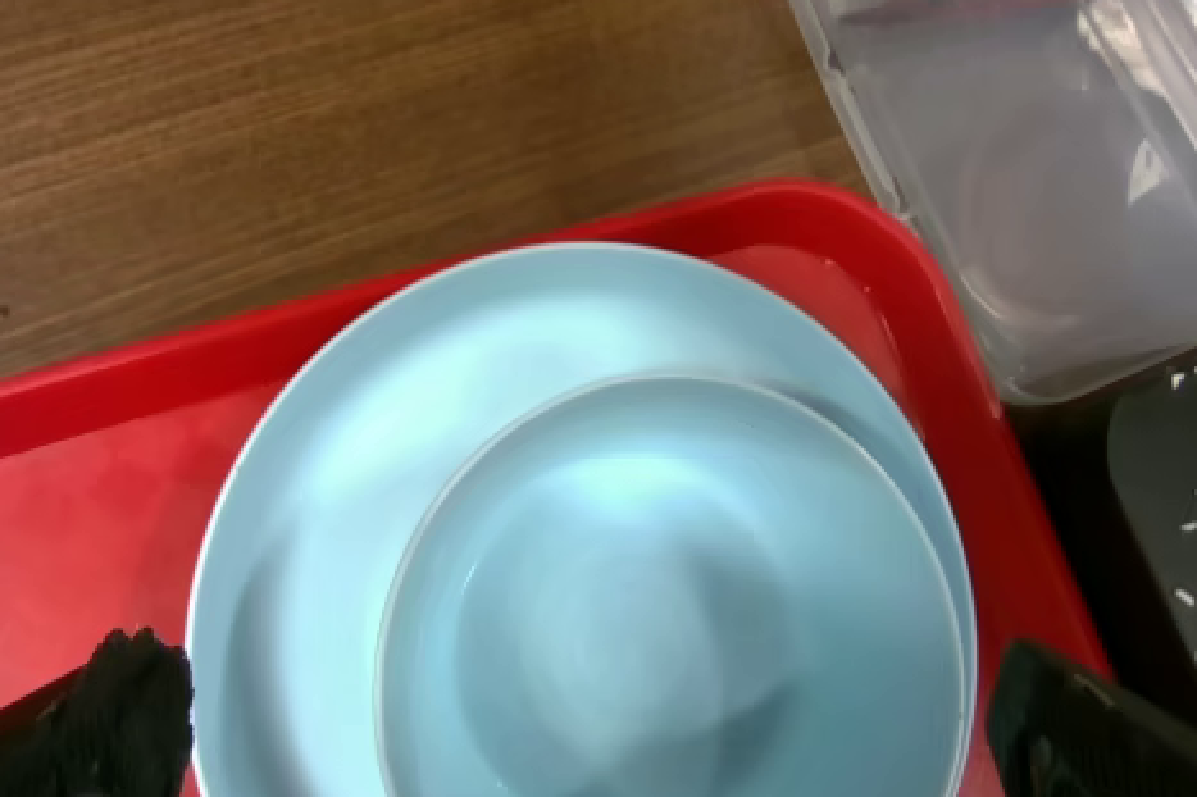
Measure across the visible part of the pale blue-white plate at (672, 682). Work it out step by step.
True span ≈ 13.6 cm
Edge pixels: (388, 612), (952, 612)
Span in the image = 952 − 388 = 564 px
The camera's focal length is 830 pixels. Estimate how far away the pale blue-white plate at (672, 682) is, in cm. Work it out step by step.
Depth = focal length × true span / span in the image = 830 × 13.6 / 564 = 20.0 cm
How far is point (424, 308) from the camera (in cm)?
19.5
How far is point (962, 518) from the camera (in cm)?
23.4
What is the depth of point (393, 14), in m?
0.234
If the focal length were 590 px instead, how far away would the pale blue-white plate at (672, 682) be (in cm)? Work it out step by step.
Depth = focal length × true span / span in the image = 590 × 13.6 / 564 = 14.2 cm
